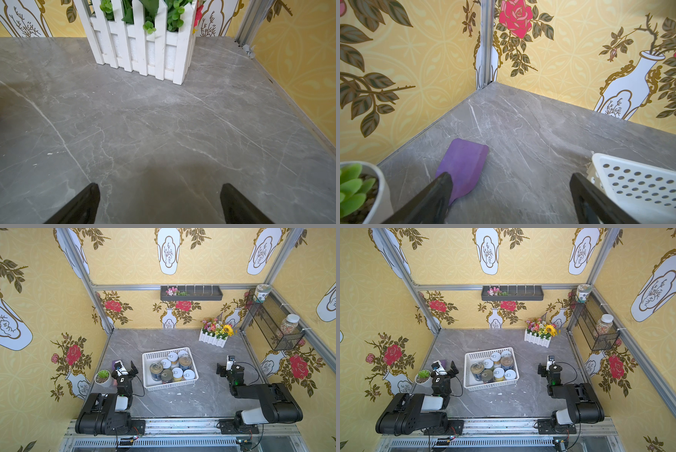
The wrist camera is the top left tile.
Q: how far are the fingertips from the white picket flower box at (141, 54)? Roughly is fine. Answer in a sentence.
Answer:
The Euclidean distance from the gripper fingertips to the white picket flower box at (141, 54) is 22 cm.
